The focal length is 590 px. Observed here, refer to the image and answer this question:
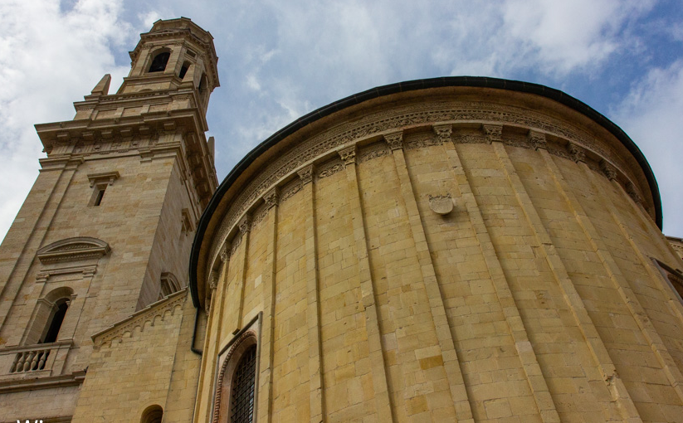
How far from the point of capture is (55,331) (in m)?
19.6

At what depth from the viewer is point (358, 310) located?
10.4 meters

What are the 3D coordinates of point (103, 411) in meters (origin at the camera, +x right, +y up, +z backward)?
(-5.95, -5.00, -14.64)

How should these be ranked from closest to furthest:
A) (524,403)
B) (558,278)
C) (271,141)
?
(524,403), (558,278), (271,141)

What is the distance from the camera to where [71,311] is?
62.8 ft

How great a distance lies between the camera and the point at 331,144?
14.3 metres

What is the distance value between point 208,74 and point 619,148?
89.9 feet

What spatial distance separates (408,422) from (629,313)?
4.36 meters

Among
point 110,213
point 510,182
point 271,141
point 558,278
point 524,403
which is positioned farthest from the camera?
point 110,213

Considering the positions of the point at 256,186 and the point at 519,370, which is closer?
the point at 519,370

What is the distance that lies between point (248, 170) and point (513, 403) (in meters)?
9.53

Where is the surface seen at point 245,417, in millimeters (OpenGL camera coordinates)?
(-1896, -4055, -11585)

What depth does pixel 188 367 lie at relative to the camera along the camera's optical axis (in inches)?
596

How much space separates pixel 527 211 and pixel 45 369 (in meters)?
14.5

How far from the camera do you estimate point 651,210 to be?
17336mm

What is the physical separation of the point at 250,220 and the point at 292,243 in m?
2.65

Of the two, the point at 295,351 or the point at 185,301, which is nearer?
the point at 295,351

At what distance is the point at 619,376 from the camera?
28.8ft

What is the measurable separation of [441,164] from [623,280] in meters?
4.19

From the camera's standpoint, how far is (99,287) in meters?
19.8

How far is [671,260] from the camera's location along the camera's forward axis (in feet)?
42.9

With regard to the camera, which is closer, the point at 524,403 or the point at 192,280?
the point at 524,403

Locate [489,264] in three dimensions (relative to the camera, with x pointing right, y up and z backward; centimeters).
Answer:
(259, -92, -1037)
